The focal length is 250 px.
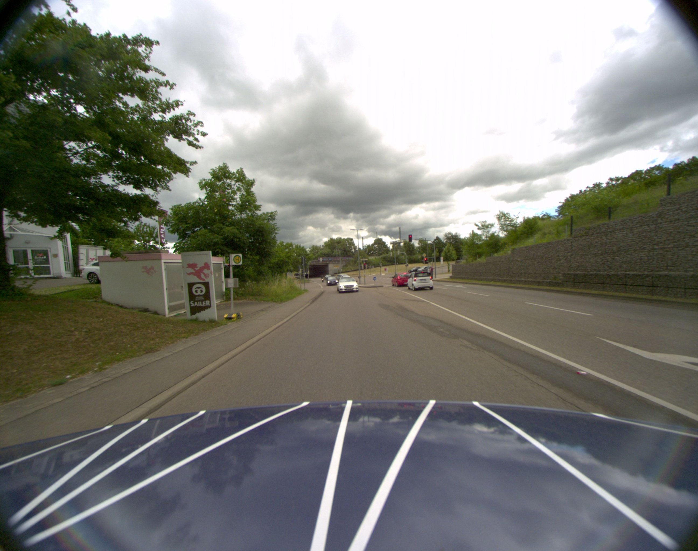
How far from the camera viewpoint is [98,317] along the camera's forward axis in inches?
254

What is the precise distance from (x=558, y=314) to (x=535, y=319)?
1149 millimetres

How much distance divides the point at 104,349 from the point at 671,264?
1770 centimetres

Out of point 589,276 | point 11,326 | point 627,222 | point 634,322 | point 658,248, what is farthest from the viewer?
point 589,276

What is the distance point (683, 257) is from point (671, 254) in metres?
0.35

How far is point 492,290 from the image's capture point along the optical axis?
1697cm

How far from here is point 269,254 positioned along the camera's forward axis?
1837cm

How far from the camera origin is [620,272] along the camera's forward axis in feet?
36.0

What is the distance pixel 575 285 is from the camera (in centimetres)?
1307

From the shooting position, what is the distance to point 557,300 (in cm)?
1144

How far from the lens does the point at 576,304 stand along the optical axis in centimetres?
1008

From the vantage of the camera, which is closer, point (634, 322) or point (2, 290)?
point (2, 290)

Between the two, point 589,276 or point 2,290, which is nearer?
point 2,290

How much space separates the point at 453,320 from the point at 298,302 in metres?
9.97

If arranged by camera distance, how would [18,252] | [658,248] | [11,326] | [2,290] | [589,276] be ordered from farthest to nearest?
[18,252], [589,276], [658,248], [2,290], [11,326]

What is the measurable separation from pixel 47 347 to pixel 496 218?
108 feet

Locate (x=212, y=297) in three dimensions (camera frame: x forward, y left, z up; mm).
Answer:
(8264, 4652, -638)

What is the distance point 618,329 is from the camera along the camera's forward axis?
20.5 ft

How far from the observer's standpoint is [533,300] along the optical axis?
38.7ft

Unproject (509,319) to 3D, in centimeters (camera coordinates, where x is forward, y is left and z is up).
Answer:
(813, -528, -135)

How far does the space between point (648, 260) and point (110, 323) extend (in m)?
18.6

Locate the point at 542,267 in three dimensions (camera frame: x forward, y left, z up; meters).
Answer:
(16.04, -12.56, 0.70)

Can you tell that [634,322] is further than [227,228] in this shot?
No
